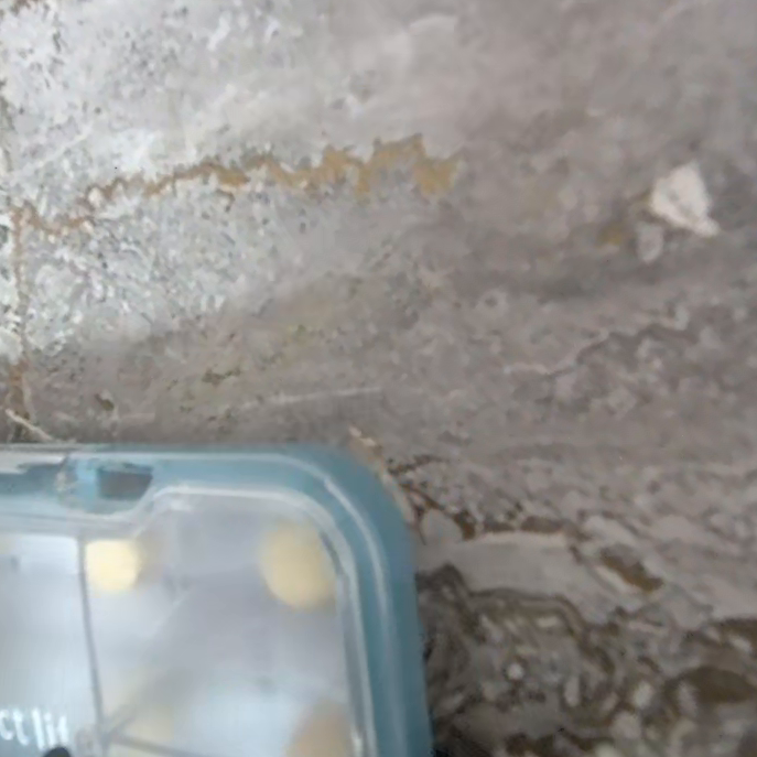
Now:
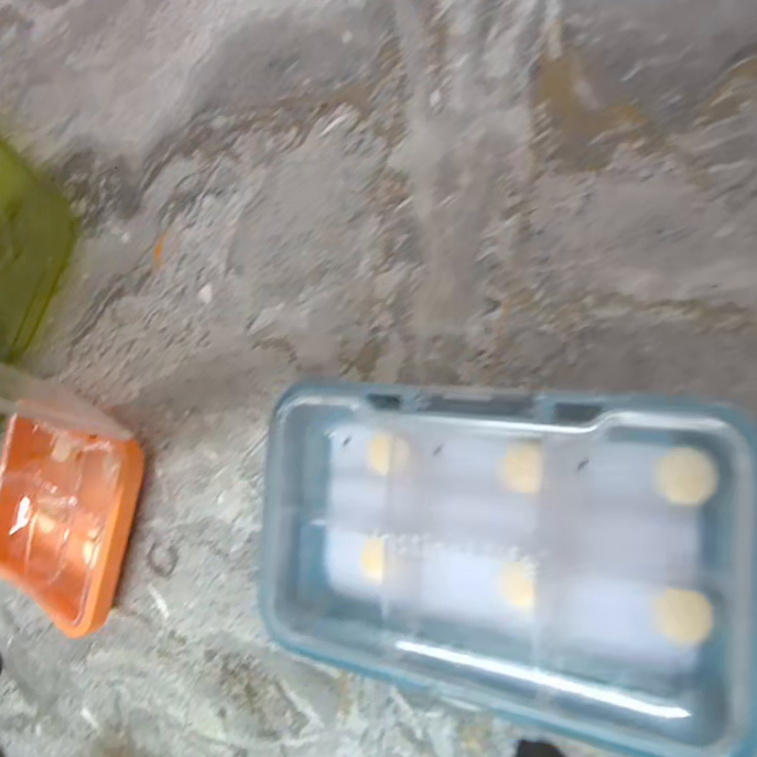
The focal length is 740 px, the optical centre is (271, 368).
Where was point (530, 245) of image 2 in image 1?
[15, 132]
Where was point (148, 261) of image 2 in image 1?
out of view
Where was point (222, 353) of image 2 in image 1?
out of view
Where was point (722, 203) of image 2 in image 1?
out of view
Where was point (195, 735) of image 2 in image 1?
out of view
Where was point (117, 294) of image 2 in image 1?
out of view
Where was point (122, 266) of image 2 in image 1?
out of view
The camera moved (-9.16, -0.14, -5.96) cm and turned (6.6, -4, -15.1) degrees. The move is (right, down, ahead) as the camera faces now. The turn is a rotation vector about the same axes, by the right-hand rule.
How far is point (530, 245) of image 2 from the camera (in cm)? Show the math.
Same point in image 1: (15, 132)
Lens distortion: small, but non-square pixels can throw off triangulation
Depth by eye ~ 19.1 cm
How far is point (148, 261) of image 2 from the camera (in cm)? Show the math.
Same point in image 1: out of view, so can't triangulate
Depth by eye ~ 27.3 cm
